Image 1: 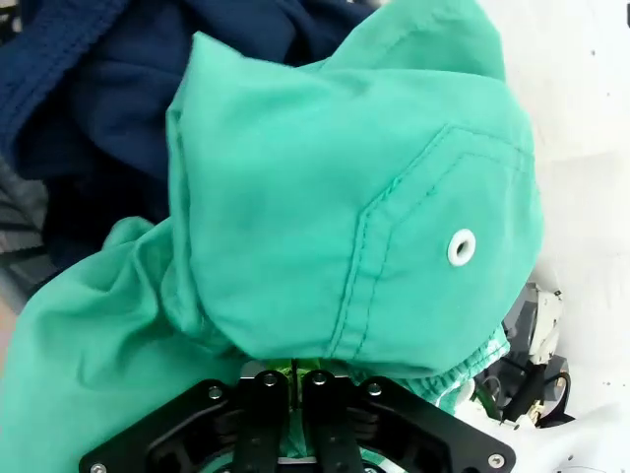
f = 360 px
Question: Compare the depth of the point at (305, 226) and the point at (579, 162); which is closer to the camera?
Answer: the point at (305, 226)

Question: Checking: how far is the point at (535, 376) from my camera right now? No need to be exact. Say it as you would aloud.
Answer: one hundred sixty-five centimetres

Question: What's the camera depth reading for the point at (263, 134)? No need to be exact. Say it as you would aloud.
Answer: nine centimetres

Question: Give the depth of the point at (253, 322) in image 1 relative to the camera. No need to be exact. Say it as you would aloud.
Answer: ten centimetres

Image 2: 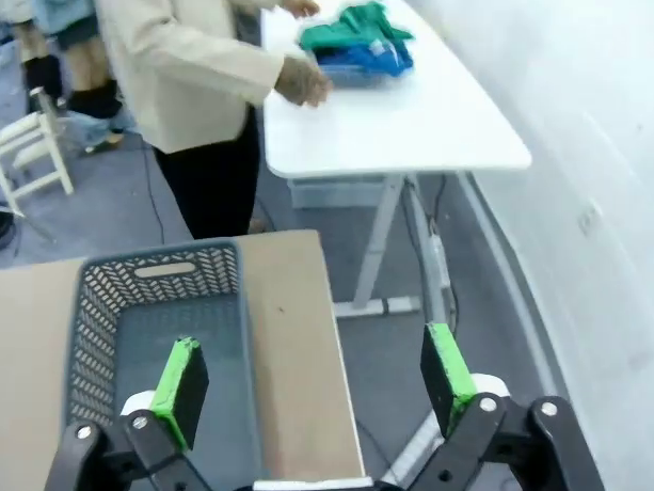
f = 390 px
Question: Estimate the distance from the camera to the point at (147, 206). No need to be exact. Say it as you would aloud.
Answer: one hundred eighty-one centimetres

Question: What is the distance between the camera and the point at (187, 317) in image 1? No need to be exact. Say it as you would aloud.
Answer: ten centimetres

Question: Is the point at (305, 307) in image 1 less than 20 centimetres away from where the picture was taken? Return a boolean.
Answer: true

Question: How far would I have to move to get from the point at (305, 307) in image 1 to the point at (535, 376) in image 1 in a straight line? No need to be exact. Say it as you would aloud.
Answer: two hundred fifteen centimetres

